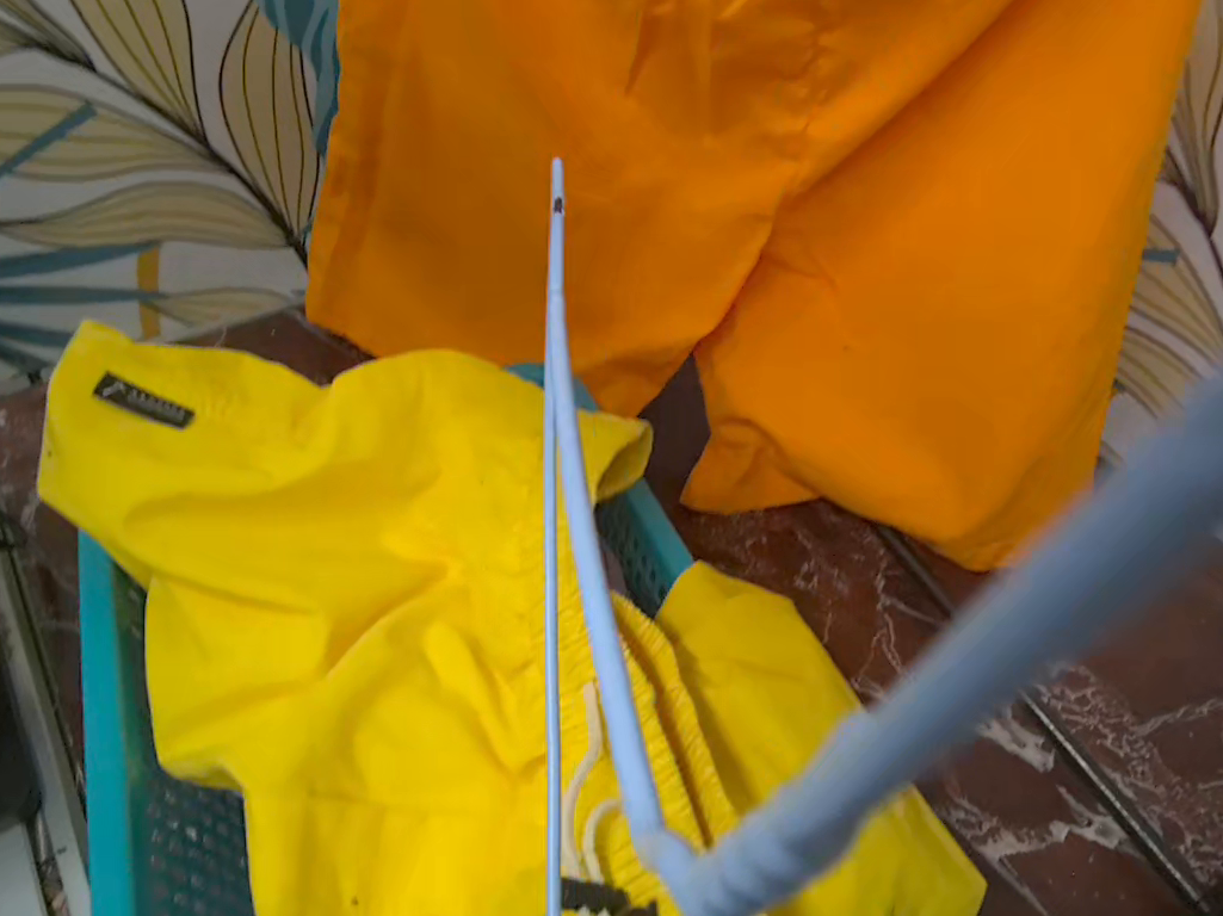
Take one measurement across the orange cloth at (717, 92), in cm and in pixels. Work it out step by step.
Physical size: about 47.5 cm
Edges: (340, 12), (1151, 184)
Apparent size = sqrt((1151 - 340)^2 + (184 - 12)^2) = 829 px
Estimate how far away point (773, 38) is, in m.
0.401
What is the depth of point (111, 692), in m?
0.327
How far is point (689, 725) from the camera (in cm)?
31.4
